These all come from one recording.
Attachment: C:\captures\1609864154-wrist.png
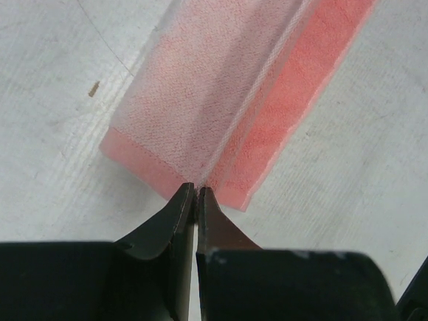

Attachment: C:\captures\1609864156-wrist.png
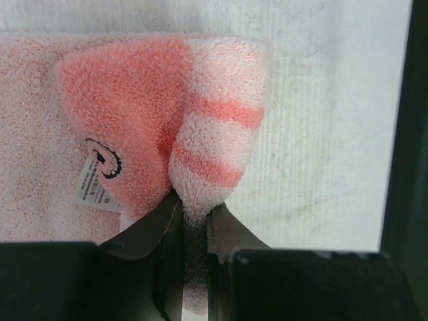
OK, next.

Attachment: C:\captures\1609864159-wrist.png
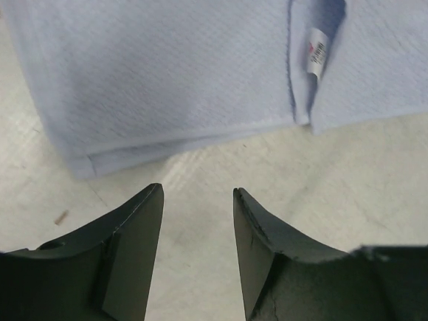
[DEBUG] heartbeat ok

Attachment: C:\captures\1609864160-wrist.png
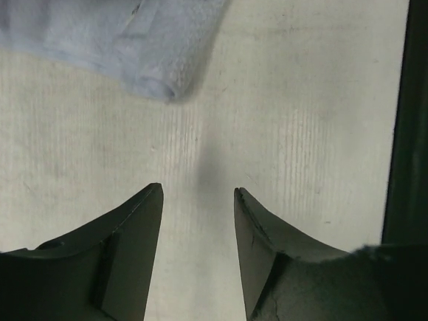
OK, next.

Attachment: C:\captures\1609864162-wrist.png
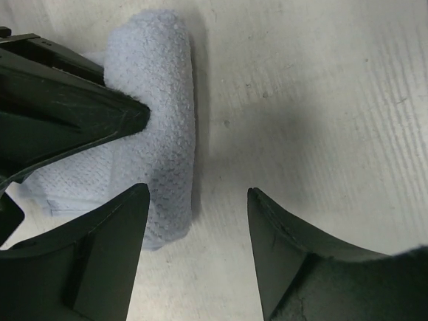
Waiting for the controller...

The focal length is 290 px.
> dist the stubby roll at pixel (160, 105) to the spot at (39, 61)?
Approx. 80 mm
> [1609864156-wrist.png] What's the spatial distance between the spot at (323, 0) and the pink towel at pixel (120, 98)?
Approx. 148 mm
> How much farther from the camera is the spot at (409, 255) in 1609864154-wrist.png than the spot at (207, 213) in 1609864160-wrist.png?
54 mm
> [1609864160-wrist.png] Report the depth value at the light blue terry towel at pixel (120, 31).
Approx. 223 mm
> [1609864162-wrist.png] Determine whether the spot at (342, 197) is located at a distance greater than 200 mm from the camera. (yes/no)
No
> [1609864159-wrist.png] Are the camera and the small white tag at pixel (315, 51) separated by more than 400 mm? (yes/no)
No
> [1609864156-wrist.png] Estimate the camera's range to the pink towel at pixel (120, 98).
Approx. 105 mm
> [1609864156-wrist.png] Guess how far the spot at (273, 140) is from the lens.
Approx. 184 mm
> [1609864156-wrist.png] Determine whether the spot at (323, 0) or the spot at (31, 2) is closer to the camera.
The spot at (31, 2)
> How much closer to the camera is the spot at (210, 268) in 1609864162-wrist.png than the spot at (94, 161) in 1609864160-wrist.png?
31 mm
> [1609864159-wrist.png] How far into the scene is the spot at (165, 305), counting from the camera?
Approx. 234 mm
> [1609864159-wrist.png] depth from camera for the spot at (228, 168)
Approx. 223 mm
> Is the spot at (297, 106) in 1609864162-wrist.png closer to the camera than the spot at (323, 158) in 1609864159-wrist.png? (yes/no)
Yes
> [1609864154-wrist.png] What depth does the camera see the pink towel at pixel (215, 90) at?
Approx. 210 mm
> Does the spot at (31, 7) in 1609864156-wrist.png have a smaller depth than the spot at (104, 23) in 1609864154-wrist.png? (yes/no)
Yes
